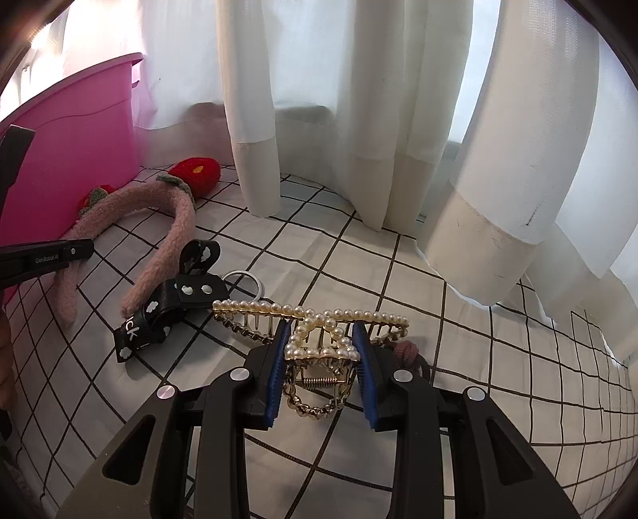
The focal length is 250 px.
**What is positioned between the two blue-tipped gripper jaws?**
A pearl-covered hair claw clip is between the blue-tipped jaws.

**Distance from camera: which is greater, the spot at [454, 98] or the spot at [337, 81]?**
For the spot at [454, 98] versus the spot at [337, 81], the deeper object is the spot at [337, 81].

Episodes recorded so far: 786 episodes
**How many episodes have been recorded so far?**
786 episodes

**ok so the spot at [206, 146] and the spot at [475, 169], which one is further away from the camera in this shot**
Of the spot at [206, 146] and the spot at [475, 169], the one with the larger depth is the spot at [206, 146].

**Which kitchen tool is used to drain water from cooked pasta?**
A colander

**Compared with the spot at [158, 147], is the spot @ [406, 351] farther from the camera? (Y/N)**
N

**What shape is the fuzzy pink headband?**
It is curved like an arch or a letter U.

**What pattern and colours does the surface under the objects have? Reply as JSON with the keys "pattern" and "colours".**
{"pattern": "grid", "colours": ["white", "black"]}

